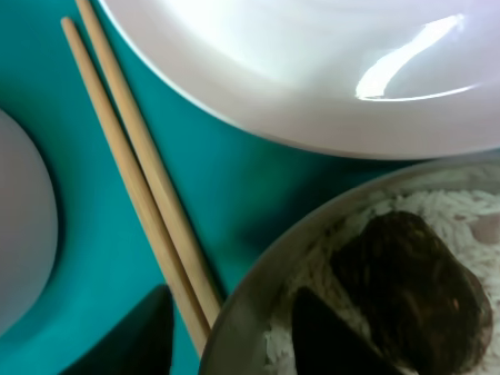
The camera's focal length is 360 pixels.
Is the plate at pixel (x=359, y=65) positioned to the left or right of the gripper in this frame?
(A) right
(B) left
A
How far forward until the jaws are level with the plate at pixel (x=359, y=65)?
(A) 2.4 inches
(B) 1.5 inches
B
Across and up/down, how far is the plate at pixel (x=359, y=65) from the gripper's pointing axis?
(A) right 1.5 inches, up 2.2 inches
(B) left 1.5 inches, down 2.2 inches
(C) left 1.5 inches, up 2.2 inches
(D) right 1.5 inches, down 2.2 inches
A
